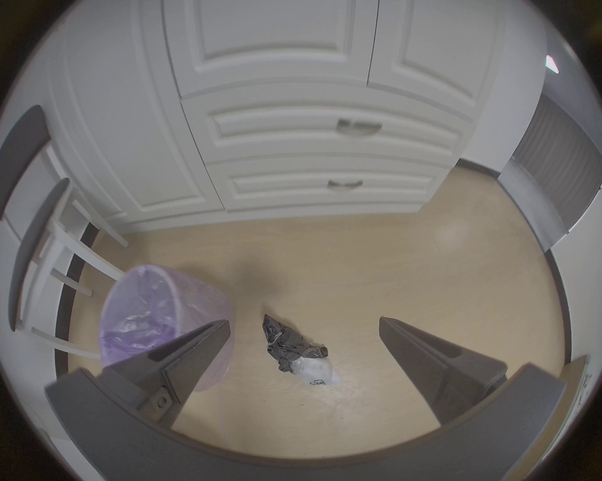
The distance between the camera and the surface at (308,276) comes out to 487 millimeters.
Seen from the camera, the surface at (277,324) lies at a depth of 329 millimeters.
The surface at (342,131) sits 336 millimeters from the camera.
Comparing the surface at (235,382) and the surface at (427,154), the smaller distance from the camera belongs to the surface at (235,382).
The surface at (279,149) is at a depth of 368 millimeters.
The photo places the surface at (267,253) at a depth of 529 millimeters.
